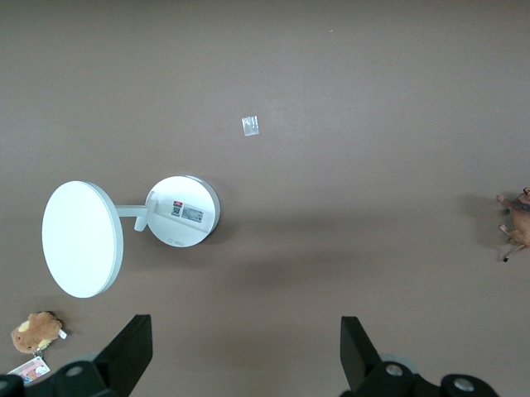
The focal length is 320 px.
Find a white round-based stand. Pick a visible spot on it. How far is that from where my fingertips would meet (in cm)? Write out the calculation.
Where the fingertips would meet: at (247, 323), depth ≈ 16.4 cm
White round-based stand: at (81, 225), depth ≈ 30.8 cm
Ahead = object depth - fingertip depth = 30.8 - 16.4 = 14.4 cm
Right of the fingertips ≈ -17.0 cm
Down from the fingertips ≈ -4.0 cm
Distance = √(ahead² + right² + down²) = √(14.4² + (-17.0)² + (-4.0)²) = 22.6 cm
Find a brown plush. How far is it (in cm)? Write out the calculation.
Position in the image: (36, 332)
Edges: (25, 322), (48, 345)
Span in the image = √((48 - 25)² + (345 - 322)²) = 33 px
Physical span ≈ 5.7 cm
Depth = focal length × physical span / span in the image = 320 × 5.7 / 33 = 55.3 cm
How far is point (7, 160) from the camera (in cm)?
55.8
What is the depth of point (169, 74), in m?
0.521
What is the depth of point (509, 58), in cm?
48.7
